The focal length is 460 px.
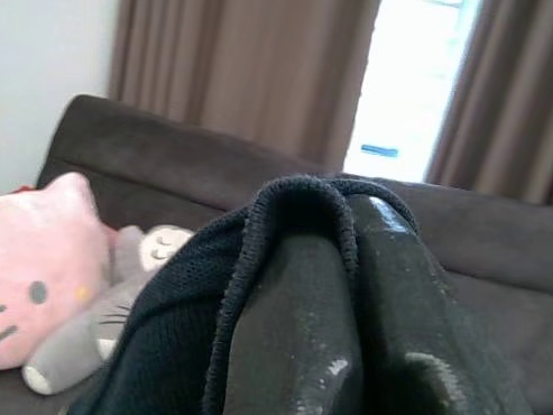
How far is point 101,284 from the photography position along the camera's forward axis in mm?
930

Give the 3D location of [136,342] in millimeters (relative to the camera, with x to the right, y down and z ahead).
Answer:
(-28, 27, 90)

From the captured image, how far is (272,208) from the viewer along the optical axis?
0.255 ft

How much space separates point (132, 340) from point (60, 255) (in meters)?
0.862

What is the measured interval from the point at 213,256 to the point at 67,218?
36.92 inches

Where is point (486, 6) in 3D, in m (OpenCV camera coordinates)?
(0.561, -0.538, 1.247)

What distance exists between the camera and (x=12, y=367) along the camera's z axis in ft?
2.528

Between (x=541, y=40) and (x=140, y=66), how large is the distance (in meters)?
1.179

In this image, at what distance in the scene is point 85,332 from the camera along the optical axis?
0.814 meters

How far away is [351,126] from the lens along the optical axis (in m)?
1.397

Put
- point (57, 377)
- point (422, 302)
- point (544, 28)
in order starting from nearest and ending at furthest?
1. point (422, 302)
2. point (57, 377)
3. point (544, 28)

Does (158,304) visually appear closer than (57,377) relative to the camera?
Yes

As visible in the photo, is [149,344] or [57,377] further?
[57,377]

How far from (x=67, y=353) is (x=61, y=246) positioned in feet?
0.685

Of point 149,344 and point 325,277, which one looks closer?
point 325,277

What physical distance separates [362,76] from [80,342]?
1050mm

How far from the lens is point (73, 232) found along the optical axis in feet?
3.004

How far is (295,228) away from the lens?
78mm

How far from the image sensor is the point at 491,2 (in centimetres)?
124.6

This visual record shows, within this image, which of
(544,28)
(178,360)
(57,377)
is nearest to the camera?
(178,360)

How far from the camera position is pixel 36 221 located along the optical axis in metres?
0.859

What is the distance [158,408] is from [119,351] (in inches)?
0.60

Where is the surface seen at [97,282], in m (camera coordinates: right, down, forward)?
(-0.368, 0.154, 0.917)
